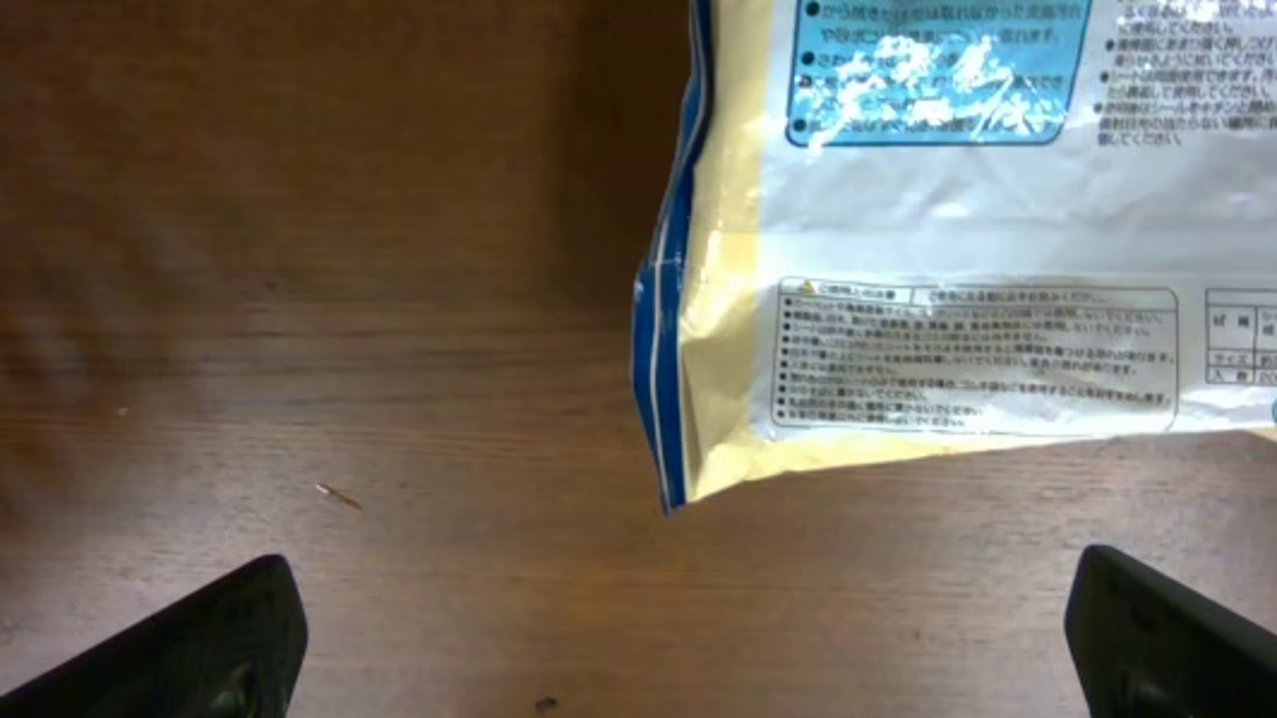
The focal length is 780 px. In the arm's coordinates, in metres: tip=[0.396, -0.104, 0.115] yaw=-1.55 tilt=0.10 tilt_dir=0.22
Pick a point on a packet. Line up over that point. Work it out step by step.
Packet: at (1059, 207)
Where the gripper would land: (695, 339)
Offset right in the image ≈ 0.077 m
Offset up in the image ≈ 0.030 m
Image right, in the arm's axes = (cos(yaw), sin(yaw)) = (cos(-1.55), sin(-1.55)) = (0.021, -1.000)
Image up, in the arm's axes = (-sin(yaw), cos(yaw)) = (1.000, 0.021)
Move = offset right · image right + offset up · image up = 0.077 · (0.021, -1.000) + 0.030 · (1.000, 0.021) = (0.032, -0.076) m
New position = tip + move = (0.396, -0.104) + (0.032, -0.076) = (0.428, -0.180) m
Length of the move = √(0.032² + (-0.076)²) = 0.082 m
Lined up already (within 0.02 m)? 0.082 ≥ 0.02, so no
